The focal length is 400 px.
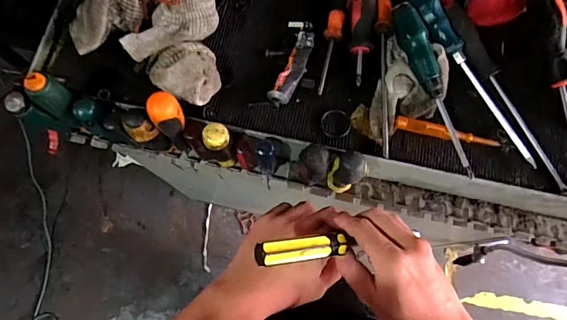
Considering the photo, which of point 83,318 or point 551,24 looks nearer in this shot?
point 551,24

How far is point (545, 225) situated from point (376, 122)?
0.807ft

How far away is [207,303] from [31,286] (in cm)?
129.7

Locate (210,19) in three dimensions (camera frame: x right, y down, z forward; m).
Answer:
(-0.079, -0.151, 0.432)

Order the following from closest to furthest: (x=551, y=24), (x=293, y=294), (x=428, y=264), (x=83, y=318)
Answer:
1. (x=428, y=264)
2. (x=293, y=294)
3. (x=551, y=24)
4. (x=83, y=318)

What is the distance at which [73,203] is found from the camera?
1.414 metres

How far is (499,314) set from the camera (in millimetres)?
1342

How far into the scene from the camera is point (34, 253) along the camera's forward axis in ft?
4.489

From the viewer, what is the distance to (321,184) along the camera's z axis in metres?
0.481

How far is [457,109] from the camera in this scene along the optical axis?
455mm

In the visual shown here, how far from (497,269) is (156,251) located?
3.792ft

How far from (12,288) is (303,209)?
1.359 meters

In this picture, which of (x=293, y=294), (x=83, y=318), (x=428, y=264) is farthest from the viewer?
(x=83, y=318)

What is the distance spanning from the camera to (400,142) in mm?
441

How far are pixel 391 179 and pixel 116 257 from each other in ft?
3.856

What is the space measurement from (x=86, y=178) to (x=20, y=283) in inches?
15.73

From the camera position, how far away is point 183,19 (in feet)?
1.380

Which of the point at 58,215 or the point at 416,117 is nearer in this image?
the point at 416,117

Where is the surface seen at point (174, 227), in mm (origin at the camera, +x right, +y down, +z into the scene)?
(-379, 234, 1397)

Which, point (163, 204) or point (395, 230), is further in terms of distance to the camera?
point (163, 204)

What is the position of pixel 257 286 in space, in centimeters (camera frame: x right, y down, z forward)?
(-2.3, 11.2, 35.6)

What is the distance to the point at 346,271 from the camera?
35.9 centimetres

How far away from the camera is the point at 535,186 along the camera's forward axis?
0.427m
